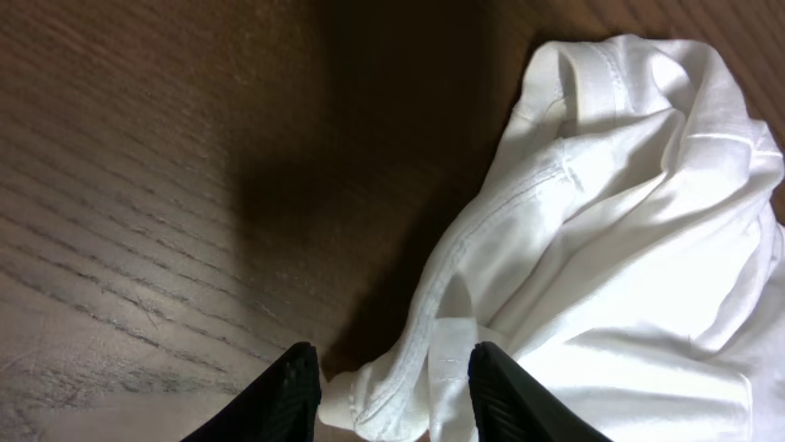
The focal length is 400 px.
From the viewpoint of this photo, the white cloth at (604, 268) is fourteen centimetres away.
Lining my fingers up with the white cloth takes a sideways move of seven centimetres right.
